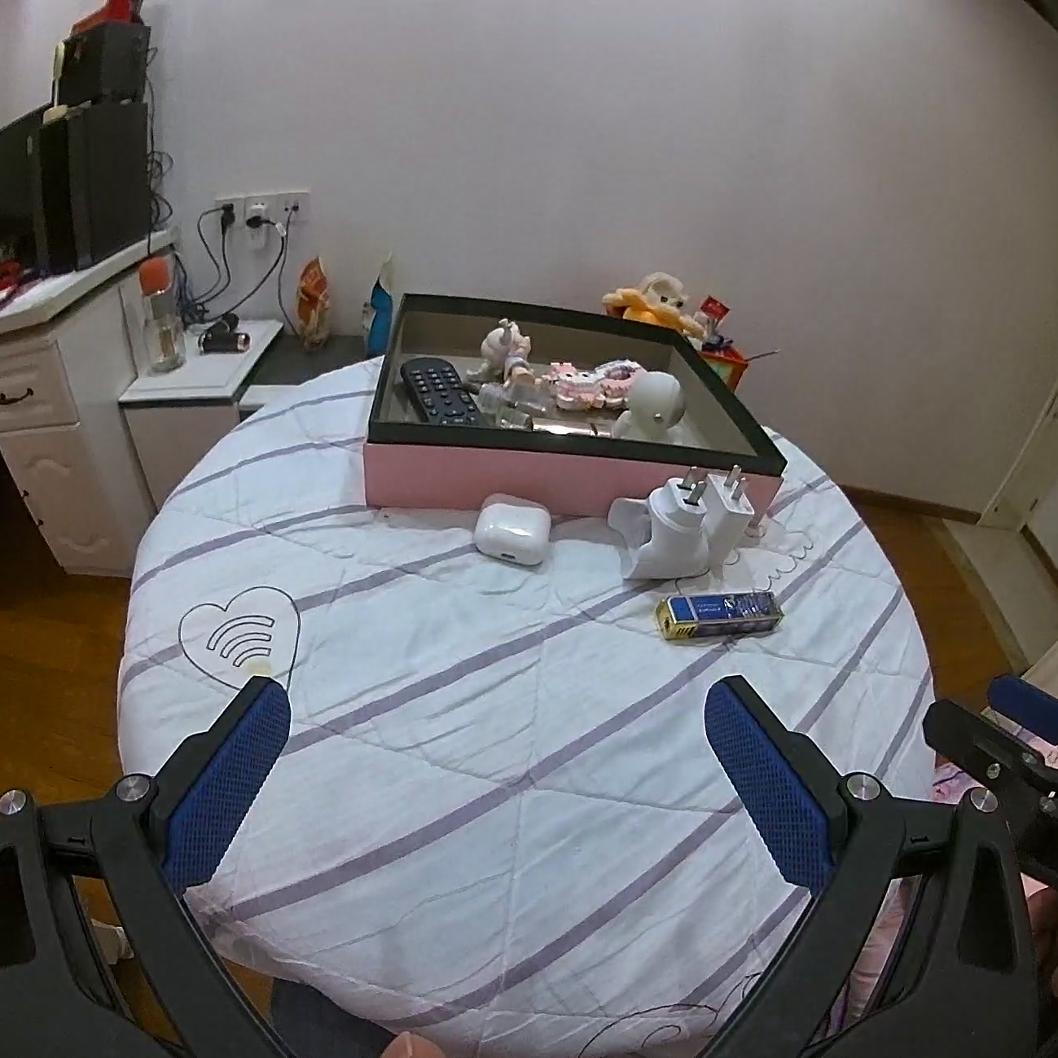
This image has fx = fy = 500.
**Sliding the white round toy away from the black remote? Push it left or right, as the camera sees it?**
Right

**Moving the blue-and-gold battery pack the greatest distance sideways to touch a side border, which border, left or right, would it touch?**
Left

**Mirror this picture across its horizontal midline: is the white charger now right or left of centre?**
Right

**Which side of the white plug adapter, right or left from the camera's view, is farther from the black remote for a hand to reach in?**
Right

